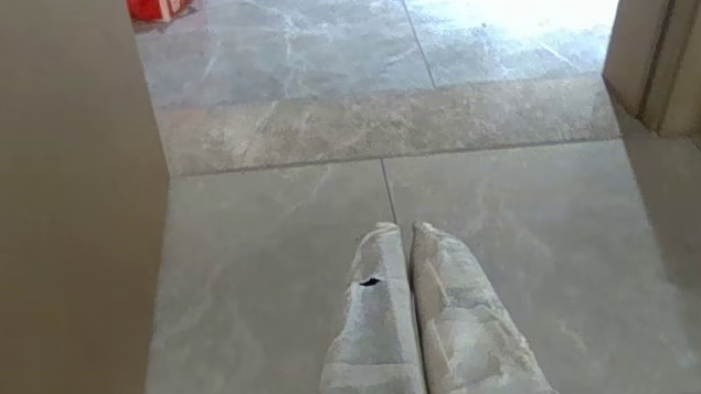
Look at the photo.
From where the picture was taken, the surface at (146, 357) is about 98.1 cm away.
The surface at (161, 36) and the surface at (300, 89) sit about 44.8 cm from each other.
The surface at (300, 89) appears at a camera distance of 158.7 cm.
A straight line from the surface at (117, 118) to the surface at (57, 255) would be 37.5 cm long.
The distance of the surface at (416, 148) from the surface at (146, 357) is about 66.6 cm.
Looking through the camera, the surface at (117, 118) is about 102.1 cm away.
